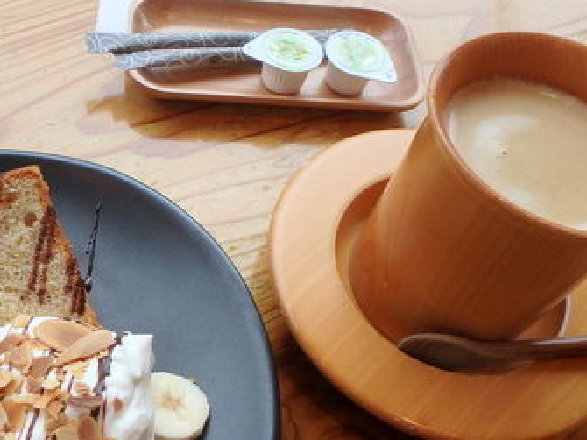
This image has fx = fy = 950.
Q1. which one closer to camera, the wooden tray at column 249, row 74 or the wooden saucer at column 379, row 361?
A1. the wooden saucer

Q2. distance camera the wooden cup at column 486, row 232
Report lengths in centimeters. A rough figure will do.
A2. 26 cm

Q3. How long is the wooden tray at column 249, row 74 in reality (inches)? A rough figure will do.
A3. 5 in

